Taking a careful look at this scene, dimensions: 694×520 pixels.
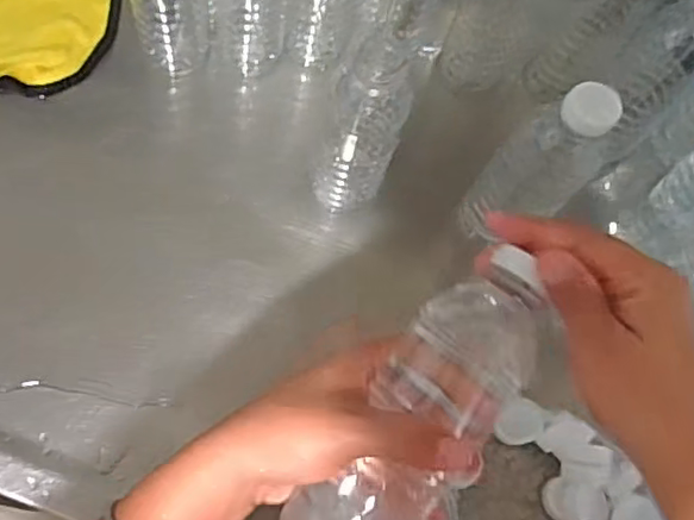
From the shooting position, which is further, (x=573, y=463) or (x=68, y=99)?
(x=68, y=99)

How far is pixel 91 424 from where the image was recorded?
0.487m

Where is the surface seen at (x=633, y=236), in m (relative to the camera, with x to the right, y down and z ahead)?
(0.232, -0.019, 0.619)

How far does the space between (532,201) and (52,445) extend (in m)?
0.372

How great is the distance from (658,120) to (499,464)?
0.300 meters

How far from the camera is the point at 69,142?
0.588 metres

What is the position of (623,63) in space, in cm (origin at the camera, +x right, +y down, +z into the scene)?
(21.5, -15.6, 59.8)

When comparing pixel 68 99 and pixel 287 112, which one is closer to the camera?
pixel 68 99

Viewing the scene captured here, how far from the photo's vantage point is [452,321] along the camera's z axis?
351 mm

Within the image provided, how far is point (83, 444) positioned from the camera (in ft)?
1.578

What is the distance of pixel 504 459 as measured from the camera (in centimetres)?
52.2

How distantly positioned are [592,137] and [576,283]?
0.477ft

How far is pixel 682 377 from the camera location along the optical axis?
0.320 m

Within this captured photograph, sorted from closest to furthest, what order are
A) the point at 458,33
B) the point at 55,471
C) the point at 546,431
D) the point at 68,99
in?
the point at 55,471
the point at 546,431
the point at 68,99
the point at 458,33

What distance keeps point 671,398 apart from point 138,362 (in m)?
0.368

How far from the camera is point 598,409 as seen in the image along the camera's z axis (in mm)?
334

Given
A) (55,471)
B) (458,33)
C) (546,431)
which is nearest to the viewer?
(55,471)

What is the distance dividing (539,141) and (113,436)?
34.8cm

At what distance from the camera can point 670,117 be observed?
0.590 metres

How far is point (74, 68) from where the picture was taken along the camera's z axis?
58.1 cm

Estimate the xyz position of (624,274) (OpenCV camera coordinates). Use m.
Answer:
(0.118, 0.006, 0.326)

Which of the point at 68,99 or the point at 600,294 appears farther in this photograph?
the point at 68,99

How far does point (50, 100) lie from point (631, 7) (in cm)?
47.0
